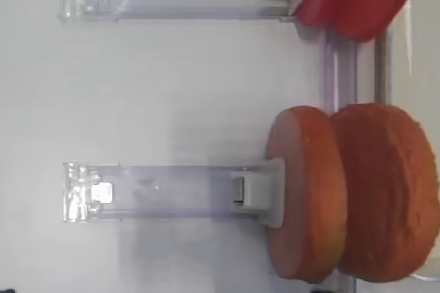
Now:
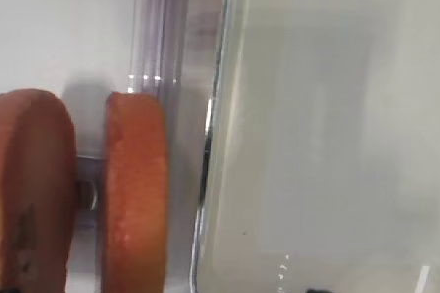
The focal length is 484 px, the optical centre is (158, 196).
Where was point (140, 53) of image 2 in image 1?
[323, 94]
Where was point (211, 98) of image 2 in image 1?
hidden
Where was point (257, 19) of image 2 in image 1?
[396, 67]
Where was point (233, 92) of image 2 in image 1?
hidden
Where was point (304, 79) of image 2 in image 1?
[430, 102]
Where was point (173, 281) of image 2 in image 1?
hidden
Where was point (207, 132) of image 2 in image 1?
hidden
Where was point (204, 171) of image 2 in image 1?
hidden
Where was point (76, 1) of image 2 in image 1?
[280, 65]
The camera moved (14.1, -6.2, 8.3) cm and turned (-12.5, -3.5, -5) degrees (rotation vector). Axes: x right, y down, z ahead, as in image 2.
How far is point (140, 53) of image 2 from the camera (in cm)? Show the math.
Same point in image 1: (323, 94)
Lens distortion: small
Corrected for the turn = (323, 94) rotated by (12.5, 3.5, 5) degrees = (384, -9)
Shift in x = 384 - 140 = 244 px
Pixels from centre = 384 - 158 = 226 px
Depth = (focal length * move right - pixels from centre * move ahead) / shift = (484 * 14.1 - 226 * 8.3) / 244 = (6824.4 - 1875.8) / 244 = 4948.6 / 244 = 20.3 cm
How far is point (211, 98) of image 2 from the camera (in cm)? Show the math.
Same point in image 1: hidden, so can't triangulate
Estimated depth ≈ 20.8 cm
